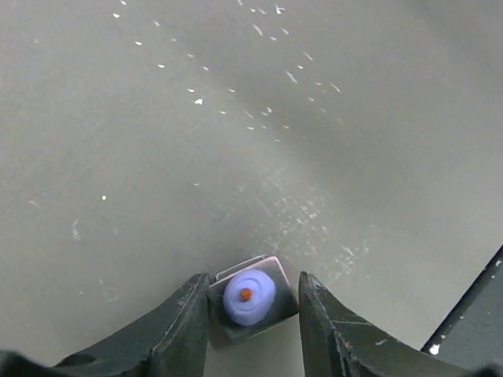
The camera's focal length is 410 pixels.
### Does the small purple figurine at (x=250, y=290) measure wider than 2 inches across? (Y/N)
N.

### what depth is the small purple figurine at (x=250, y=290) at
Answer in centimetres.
The z-distance from the camera to the small purple figurine at (x=250, y=290) is 13.7 centimetres.

